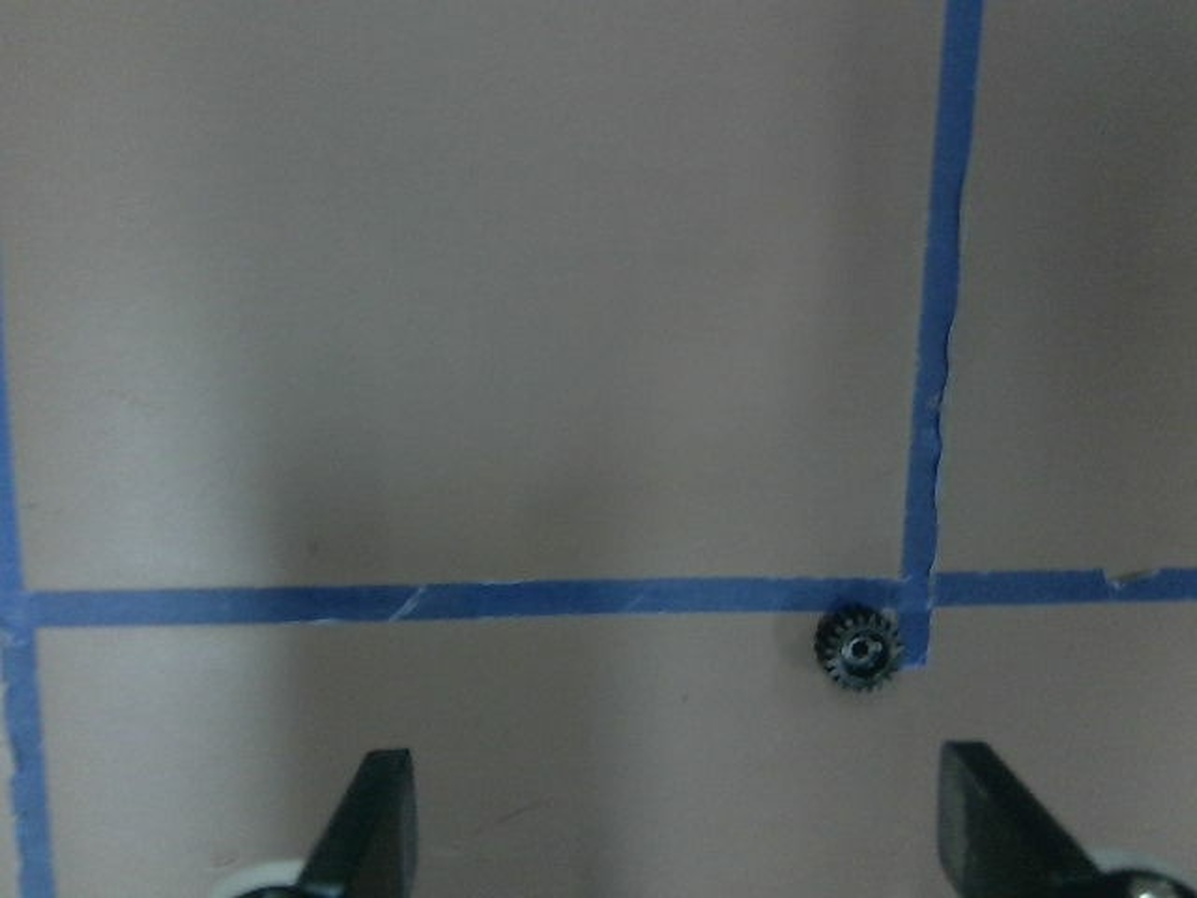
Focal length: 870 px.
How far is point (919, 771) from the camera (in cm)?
25.1
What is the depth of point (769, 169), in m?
0.22
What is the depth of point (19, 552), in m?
0.23
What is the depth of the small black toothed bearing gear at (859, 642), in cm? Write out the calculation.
True size ≈ 2.3 cm
Opposite edges: (859, 605), (859, 691)
Apparent size = 691 − 605 = 86 px
Depth = focal length × true size / apparent size = 870 × 2.3 / 86 = 23.3 cm
